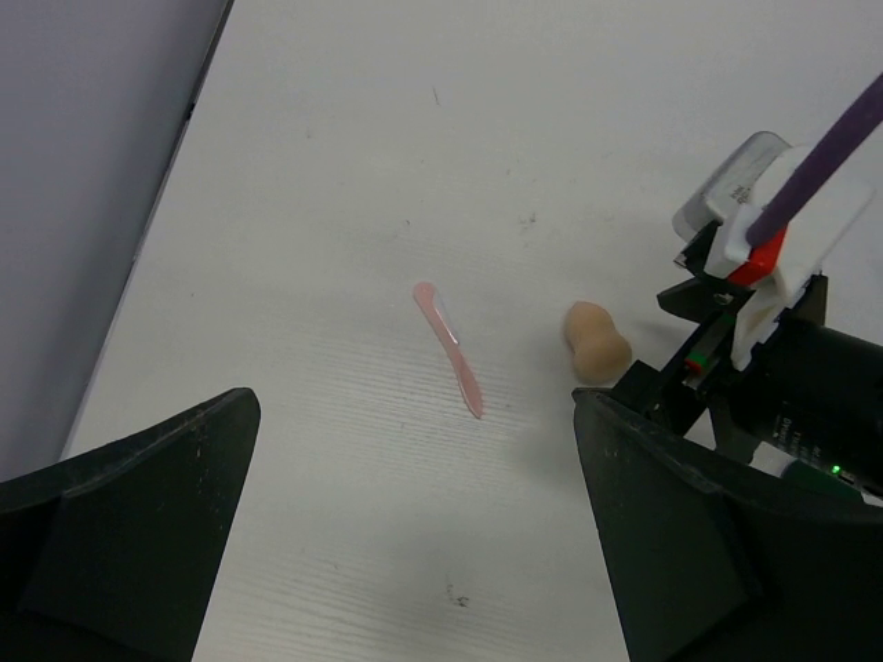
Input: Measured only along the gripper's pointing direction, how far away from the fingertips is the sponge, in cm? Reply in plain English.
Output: It's 14.0 cm.
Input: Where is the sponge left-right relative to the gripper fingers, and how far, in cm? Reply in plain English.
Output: Roughly 11.0 cm right.
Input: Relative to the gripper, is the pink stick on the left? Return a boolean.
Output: false
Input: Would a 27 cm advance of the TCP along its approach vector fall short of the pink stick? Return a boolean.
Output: false
